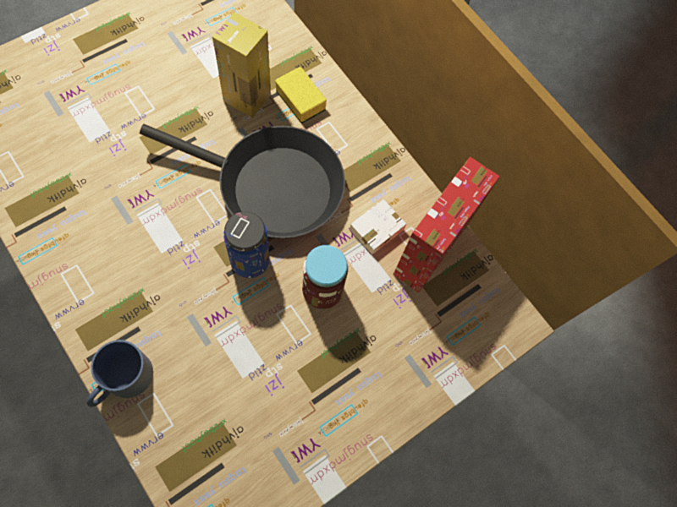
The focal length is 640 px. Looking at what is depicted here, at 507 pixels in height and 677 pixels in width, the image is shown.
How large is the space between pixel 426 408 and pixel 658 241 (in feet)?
1.619

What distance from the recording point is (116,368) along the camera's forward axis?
1.118m

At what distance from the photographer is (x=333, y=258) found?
1069 millimetres

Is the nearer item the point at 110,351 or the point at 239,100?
the point at 110,351

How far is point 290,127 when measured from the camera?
1267 mm

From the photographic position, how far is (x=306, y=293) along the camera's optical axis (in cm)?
114.1

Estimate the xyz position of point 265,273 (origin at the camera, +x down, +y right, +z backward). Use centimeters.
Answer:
(3.7, -13.8, -120.3)

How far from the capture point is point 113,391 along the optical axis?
3.409 feet

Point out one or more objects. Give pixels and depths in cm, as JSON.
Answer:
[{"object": "box", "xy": [243, 63], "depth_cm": 116.0}, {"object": "sponge", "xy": [300, 95], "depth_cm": 130.2}, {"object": "mug", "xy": [119, 371], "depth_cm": 111.7}, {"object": "jar", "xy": [324, 276], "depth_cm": 105.7}]

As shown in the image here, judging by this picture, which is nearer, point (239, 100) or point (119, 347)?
point (119, 347)

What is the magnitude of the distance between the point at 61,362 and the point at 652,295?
187.6 cm

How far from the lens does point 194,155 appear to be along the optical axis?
48.29 inches

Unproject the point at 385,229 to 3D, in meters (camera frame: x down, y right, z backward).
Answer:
(-0.046, 0.090, -1.220)

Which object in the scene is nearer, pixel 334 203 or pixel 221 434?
pixel 221 434

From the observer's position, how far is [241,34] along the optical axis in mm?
1148

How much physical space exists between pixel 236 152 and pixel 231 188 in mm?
73

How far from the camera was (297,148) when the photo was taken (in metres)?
1.293

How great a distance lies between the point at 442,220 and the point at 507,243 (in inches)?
22.01
